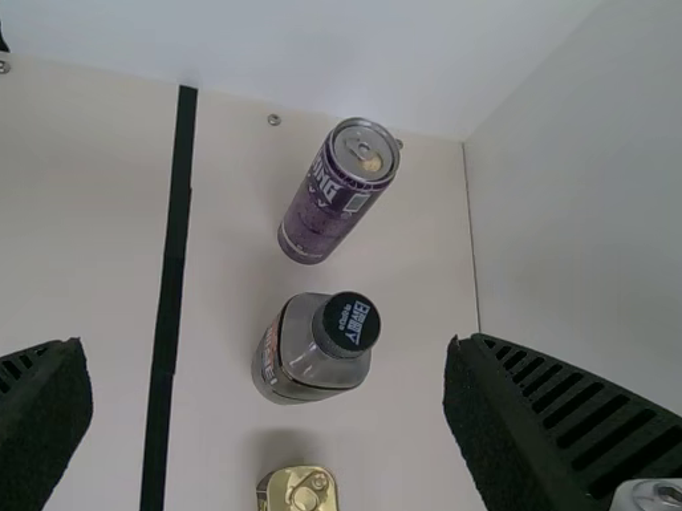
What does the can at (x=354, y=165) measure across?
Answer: ~2.1 inches
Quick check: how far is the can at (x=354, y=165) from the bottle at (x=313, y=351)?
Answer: ~5.4 inches
